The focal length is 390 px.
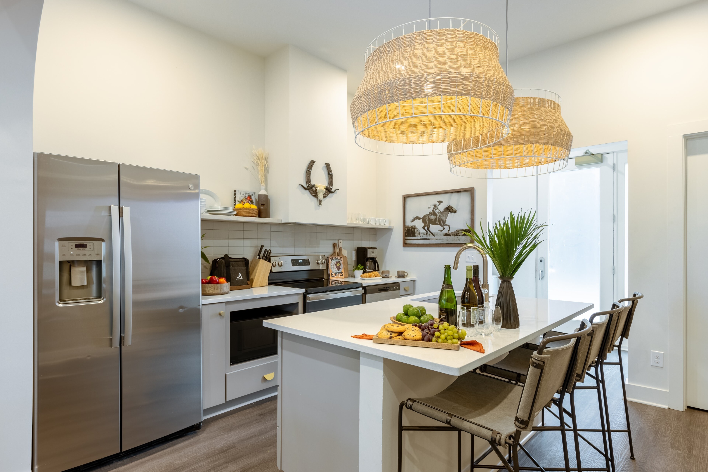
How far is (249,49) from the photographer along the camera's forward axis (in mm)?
3762

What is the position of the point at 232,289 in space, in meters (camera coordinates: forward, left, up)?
(3.25, 1.02, -0.45)

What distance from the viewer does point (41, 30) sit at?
8.42ft

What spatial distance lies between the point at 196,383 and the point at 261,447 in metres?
0.61

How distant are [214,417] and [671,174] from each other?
152 inches

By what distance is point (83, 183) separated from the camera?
2.09 metres

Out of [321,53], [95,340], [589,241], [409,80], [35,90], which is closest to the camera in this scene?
[409,80]

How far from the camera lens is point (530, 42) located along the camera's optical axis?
140 inches

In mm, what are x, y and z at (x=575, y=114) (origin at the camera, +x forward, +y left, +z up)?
(3432, -1964, 1072)

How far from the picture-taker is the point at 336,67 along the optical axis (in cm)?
414

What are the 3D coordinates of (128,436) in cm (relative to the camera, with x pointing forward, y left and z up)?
(224, 130, -116)

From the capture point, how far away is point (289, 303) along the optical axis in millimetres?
3279

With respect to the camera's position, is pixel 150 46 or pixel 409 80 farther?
pixel 150 46

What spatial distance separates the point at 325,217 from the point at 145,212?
1920 mm

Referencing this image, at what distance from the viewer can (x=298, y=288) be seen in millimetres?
3541

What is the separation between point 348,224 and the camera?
168 inches

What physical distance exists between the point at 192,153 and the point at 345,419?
264cm

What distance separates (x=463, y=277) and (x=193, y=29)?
3.58 metres

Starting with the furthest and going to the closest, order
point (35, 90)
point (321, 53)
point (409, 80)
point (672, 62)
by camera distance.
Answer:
1. point (321, 53)
2. point (672, 62)
3. point (35, 90)
4. point (409, 80)

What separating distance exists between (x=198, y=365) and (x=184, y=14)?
9.00 feet

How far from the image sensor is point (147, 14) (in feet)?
10.1

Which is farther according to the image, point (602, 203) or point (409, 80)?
point (602, 203)

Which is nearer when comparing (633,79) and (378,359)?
(378,359)
